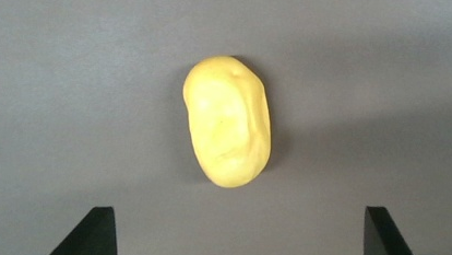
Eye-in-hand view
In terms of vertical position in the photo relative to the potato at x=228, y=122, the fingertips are further down.
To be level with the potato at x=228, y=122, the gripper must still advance 0.120 meters.
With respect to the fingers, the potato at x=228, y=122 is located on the left.
